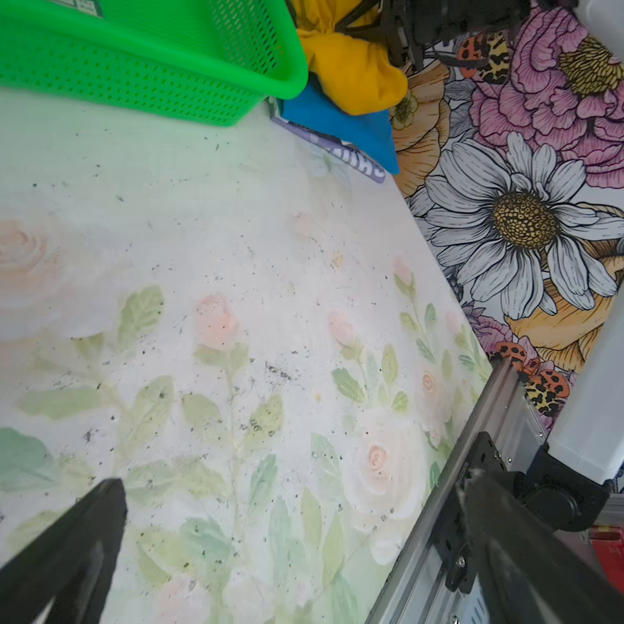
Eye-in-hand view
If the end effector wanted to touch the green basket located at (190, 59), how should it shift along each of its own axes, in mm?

76 left, 121 up, 250 forward

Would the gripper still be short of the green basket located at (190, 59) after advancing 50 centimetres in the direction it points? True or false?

false

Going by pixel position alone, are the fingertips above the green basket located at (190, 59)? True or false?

false

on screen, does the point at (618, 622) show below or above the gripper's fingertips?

below

